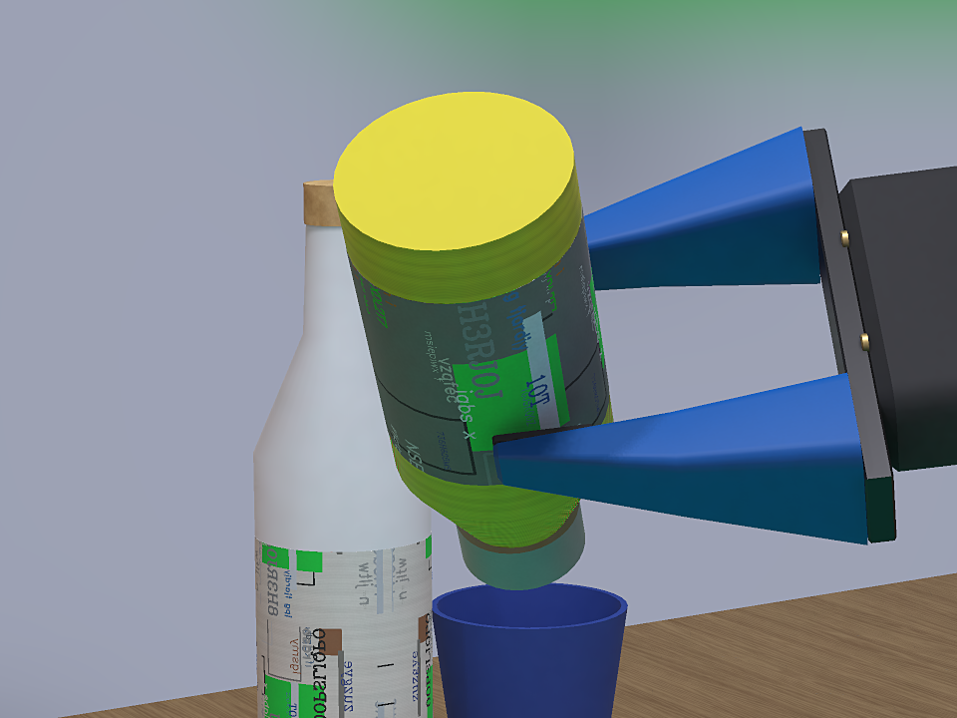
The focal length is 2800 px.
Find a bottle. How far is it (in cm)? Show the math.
Location: (477, 313)
Endpoints: (372, 360), (598, 323)
Apparent span = √((598 − 372)² + (360 − 323)²) = 229 px
Physical span ≈ 5.0 cm
Depth = focal length × physical span ÷ apparent span = 2800 × 5.0 ÷ 229 = 61.1 cm
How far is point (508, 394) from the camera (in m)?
0.602
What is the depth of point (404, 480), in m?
0.640
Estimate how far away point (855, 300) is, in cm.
61.7
